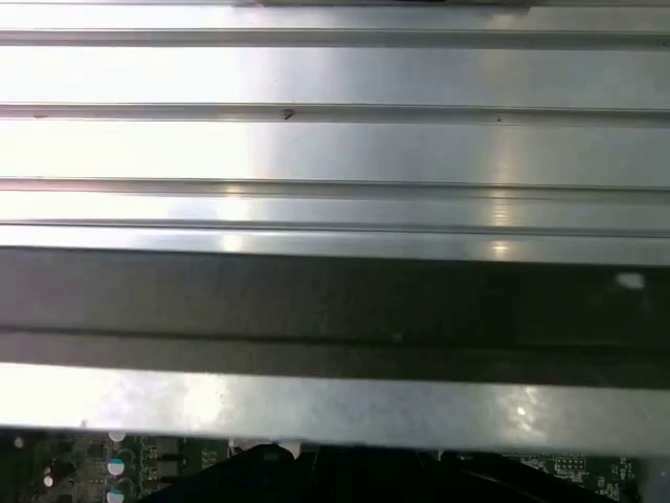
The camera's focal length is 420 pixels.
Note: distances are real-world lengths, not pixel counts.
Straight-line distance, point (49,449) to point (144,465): 4.7 centimetres.
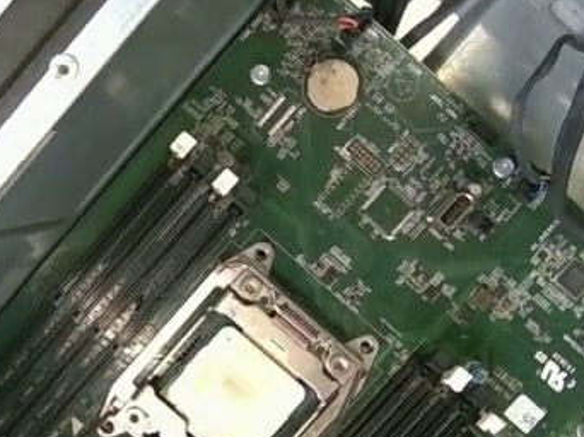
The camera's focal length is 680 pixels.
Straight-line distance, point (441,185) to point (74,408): 17.2 centimetres.
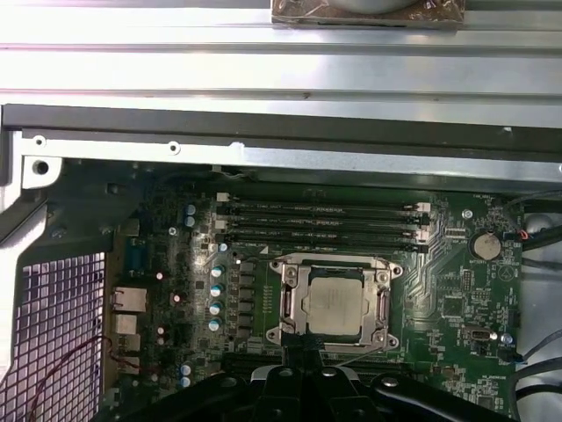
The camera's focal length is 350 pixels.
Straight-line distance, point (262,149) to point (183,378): 22.0 centimetres.
